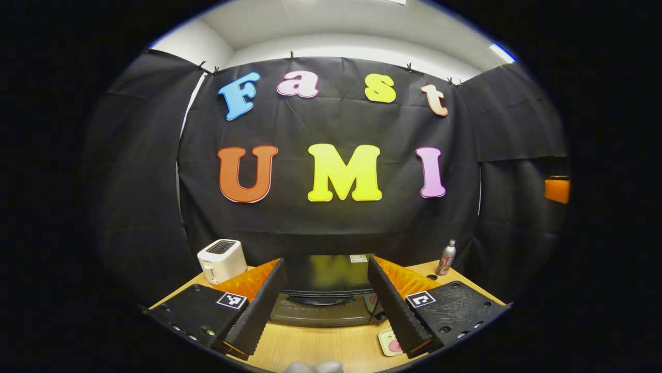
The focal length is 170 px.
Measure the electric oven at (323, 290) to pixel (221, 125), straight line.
89.9 centimeters
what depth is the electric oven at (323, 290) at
27.7 centimeters
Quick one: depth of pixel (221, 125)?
65.4 centimeters
